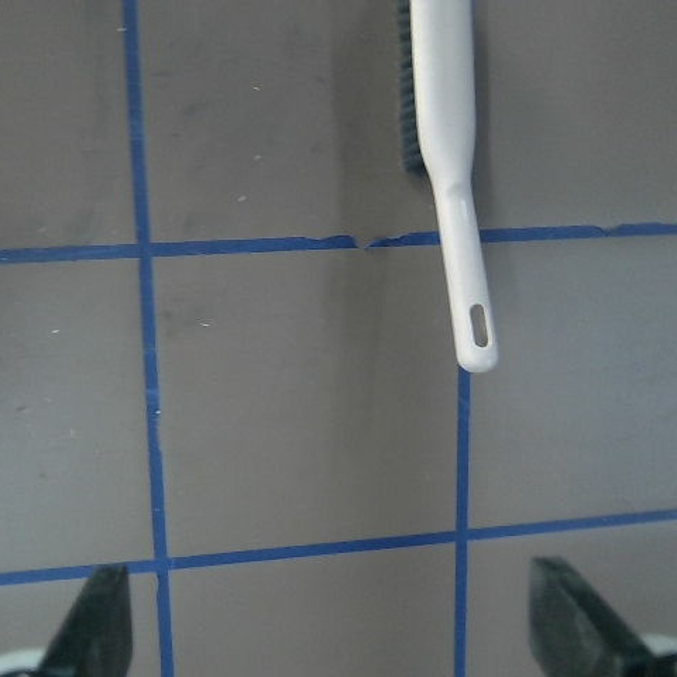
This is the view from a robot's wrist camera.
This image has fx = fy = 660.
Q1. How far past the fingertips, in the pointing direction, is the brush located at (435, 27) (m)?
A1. 0.270

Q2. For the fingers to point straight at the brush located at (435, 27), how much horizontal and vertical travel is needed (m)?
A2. 0.084 right, 0.225 up

